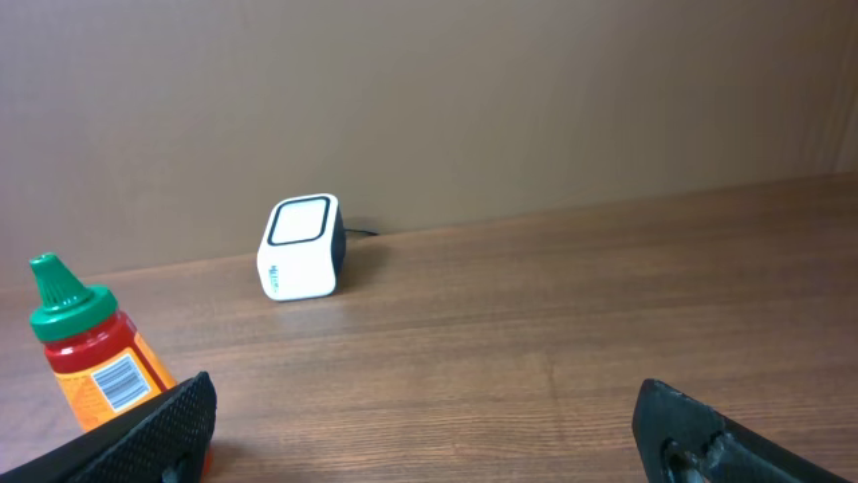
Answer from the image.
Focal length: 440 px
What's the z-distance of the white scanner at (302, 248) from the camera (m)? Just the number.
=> 0.499
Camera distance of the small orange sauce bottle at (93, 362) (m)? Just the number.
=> 0.159
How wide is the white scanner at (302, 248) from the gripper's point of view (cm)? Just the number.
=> 10.1
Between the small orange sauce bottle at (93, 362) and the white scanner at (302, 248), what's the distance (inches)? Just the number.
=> 13.5
